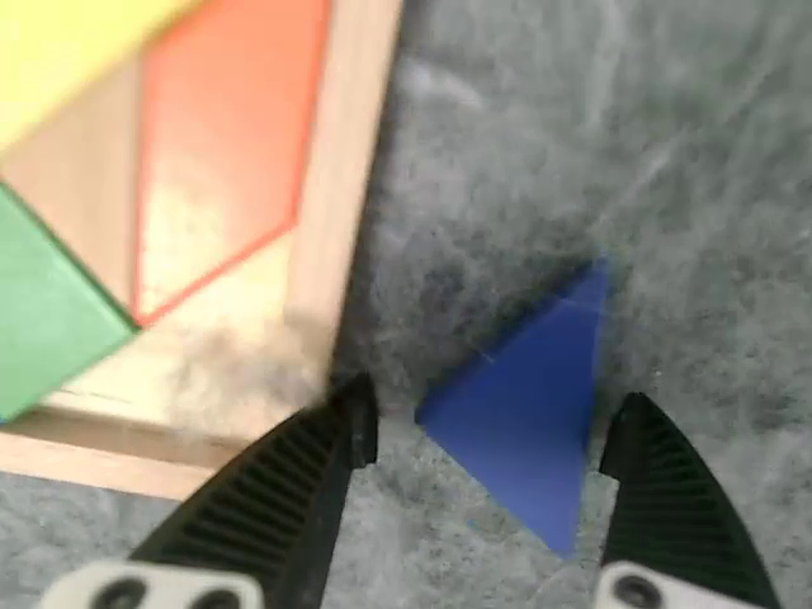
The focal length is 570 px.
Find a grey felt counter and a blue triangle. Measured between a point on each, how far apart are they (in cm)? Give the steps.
Grey felt counter: pixel (660, 152), depth ≈ 10.3 cm
Blue triangle: pixel (527, 420), depth ≈ 11.9 cm
Gap across the image ≈ 5.6 cm
Depth gap = 11.9 - 10.3 = 1.6 cm
Total distance = √(gap across the image² + depth gap²) = √(5.6² + 1.6²) = 5.8 cm
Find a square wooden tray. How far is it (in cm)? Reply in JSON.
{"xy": [349, 178], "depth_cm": 9.7}
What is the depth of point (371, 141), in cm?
9.5
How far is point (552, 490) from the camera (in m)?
0.12
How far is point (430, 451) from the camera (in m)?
0.13
